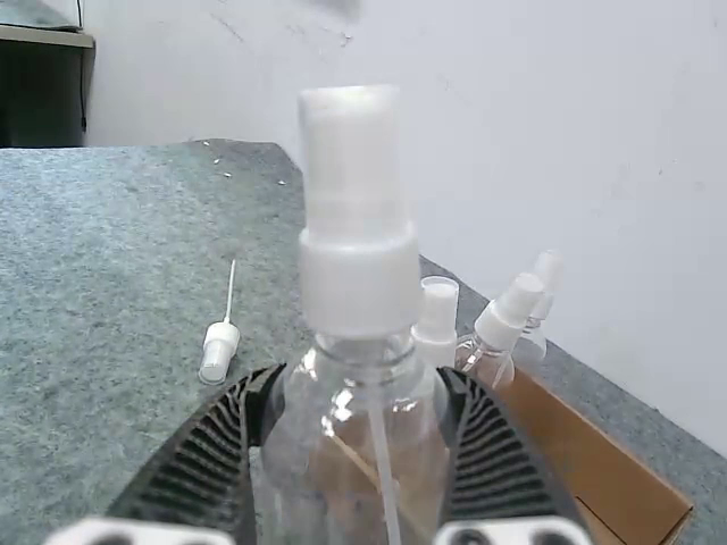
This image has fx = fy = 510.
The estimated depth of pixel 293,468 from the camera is 11 cm.
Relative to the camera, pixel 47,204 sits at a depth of 48 cm.
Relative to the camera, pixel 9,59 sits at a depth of 115 cm.
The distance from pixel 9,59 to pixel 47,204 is 95 cm.
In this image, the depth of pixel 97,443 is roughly 29 cm.
